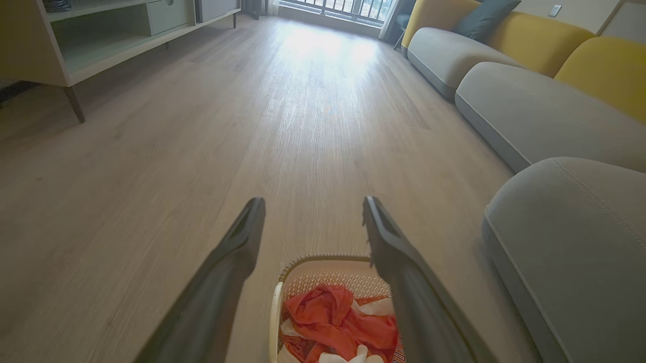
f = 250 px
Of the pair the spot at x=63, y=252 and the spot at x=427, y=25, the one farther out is the spot at x=427, y=25.
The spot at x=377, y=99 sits 1.6 m from the camera.
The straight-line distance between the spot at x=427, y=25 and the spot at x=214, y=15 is 2.0 m.
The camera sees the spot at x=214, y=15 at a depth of 1.7 m.
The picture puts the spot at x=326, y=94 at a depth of 1.5 m.
